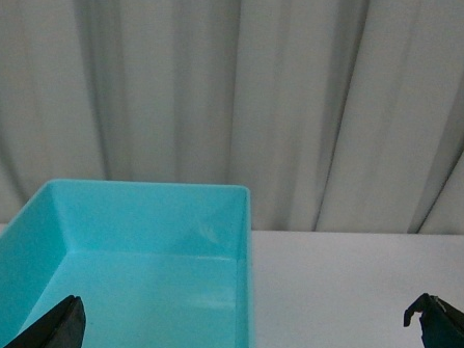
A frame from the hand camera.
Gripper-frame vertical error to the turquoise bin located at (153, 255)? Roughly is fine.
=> 24 cm down
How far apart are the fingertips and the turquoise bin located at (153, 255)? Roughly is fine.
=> 43 cm
